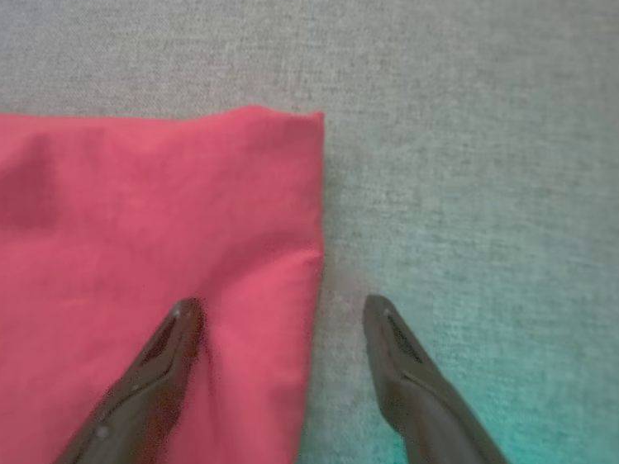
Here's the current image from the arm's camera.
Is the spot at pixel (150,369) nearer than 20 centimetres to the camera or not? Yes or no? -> yes
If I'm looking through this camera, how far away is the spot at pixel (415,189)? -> ~10.9 centimetres
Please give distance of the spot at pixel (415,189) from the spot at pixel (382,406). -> ~5.5 centimetres
